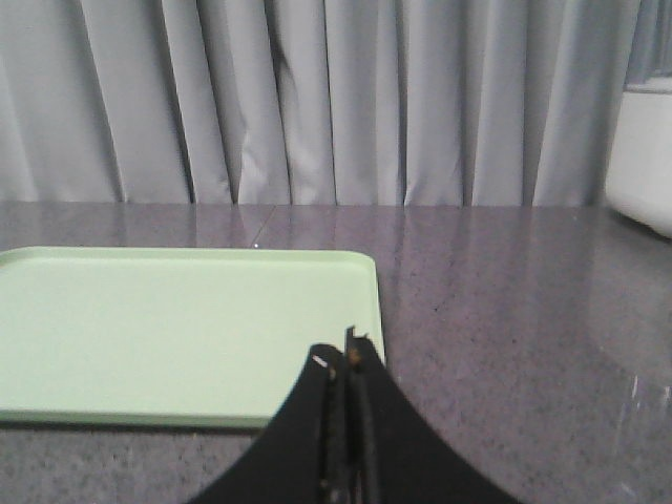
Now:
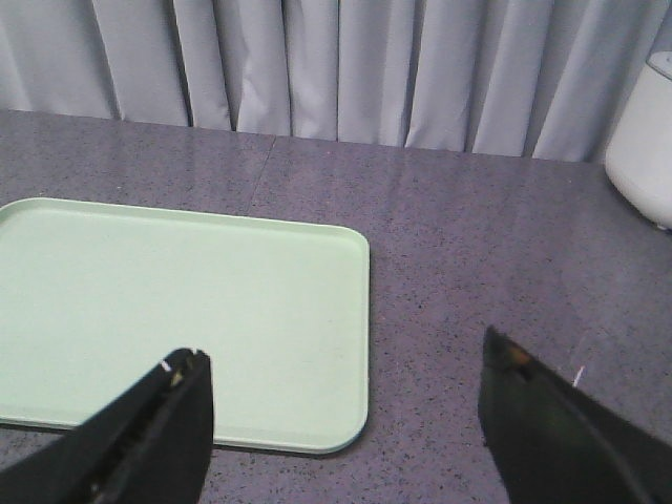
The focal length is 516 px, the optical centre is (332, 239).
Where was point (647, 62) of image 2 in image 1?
[626, 90]
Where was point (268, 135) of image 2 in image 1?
[268, 205]
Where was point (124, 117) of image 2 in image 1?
[127, 199]
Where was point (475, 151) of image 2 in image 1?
[474, 204]
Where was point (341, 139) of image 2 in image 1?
[340, 202]
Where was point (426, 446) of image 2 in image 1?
[461, 422]
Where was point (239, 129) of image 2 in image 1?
[240, 202]
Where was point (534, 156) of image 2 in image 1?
[535, 205]
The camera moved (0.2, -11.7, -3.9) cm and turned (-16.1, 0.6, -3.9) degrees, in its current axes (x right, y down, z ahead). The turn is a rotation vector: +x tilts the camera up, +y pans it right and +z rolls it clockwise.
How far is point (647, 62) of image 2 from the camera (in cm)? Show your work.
Match in image 1: (626, 90)
Lens distortion: small
Corrected for the turn = (626, 90) rotated by (16.1, -0.6, 3.9) degrees = (672, -60)
Shift in y = -60 − 62 = -122 px
Pixels from centre = -60 − 239 = -299 px
Depth = (focal length × move down − pixels from centre × move ahead) / shift = (516 × (-11.7) − (-299) × (-3.9)) / (-122) = (-6037.2 − 1166.1) / (-122) = -7203.3 / (-122) = 59.0 cm
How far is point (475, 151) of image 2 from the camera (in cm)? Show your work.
Match in image 1: (474, 204)
Lens distortion: small
Corrected for the turn = (474, 204) rotated by (16.1, -0.6, 3.9) degrees = (484, 62)
Shift in y = 62 − 151 = -89 px
Pixels from centre = 62 − 239 = -177 px
Depth = (focal length × move down − pixels from centre × move ahead) / shift = (516 × (-11.7) − (-177) × (-3.9)) / (-89) = (-6037.2 − 690.3) / (-89) = -6727.5 / (-89) = 75.6 cm
